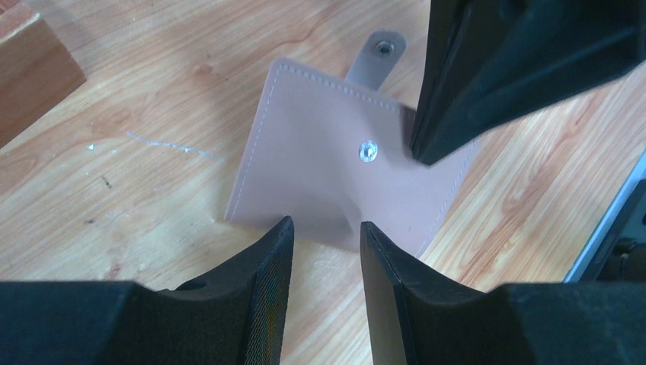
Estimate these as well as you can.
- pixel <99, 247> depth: 0.14 meters
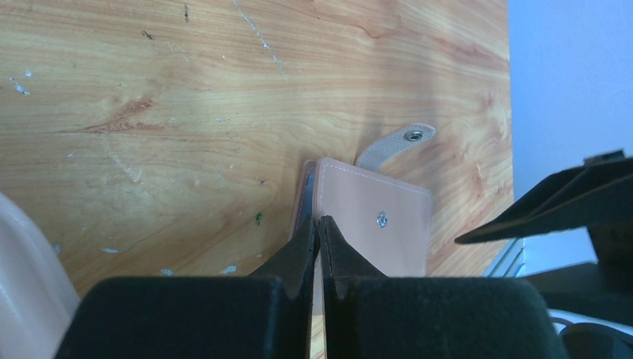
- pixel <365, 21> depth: 0.20 meters
